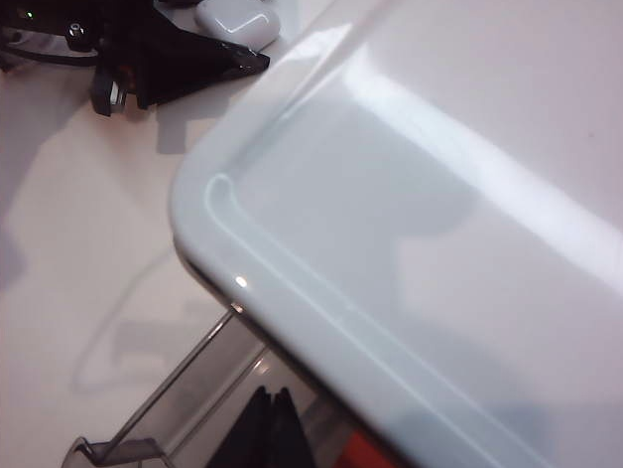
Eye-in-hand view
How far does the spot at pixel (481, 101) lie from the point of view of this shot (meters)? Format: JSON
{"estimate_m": 0.274}
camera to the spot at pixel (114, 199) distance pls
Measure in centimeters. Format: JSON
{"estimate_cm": 29.8}
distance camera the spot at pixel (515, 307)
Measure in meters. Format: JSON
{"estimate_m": 0.232}
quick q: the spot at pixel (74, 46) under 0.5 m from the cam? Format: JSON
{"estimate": true}
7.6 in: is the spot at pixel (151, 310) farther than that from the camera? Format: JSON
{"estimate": true}
